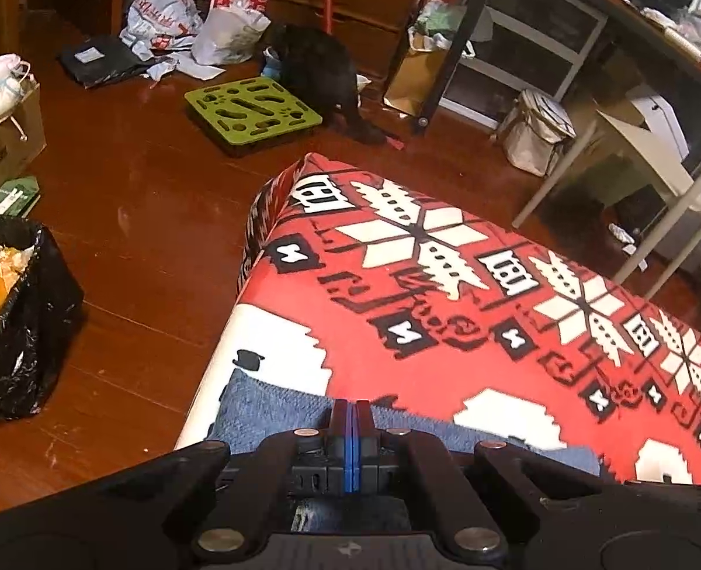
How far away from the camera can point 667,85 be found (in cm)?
112.1

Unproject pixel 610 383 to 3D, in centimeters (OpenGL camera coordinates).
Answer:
(16.7, -6.0, -23.8)

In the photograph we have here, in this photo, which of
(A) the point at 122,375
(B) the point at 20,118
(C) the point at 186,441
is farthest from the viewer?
(B) the point at 20,118

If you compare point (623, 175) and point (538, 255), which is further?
point (623, 175)

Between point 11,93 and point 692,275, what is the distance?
7.562 feet

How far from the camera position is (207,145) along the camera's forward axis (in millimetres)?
1045

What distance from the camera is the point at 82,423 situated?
56.5cm

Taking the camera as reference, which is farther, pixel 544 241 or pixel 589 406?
pixel 544 241

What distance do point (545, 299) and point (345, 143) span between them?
105.1 centimetres

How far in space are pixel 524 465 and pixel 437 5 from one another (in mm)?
1552

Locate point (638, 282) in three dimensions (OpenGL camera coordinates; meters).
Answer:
(0.992, 0.025, -1.266)

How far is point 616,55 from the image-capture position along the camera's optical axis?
1223mm

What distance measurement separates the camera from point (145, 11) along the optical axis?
1.233m

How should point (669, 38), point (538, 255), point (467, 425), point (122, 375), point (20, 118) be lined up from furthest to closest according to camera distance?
point (669, 38) > point (20, 118) > point (122, 375) > point (538, 255) > point (467, 425)

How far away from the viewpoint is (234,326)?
187mm

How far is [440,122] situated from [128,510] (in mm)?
1622

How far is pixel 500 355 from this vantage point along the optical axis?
0.224m

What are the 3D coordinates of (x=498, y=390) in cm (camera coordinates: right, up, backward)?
(7.6, -5.3, -20.9)

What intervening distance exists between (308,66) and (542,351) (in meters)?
1.134

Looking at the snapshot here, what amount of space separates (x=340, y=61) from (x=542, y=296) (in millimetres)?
1029

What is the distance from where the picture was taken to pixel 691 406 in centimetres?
25.4

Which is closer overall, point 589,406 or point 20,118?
point 589,406

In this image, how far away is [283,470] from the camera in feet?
0.256
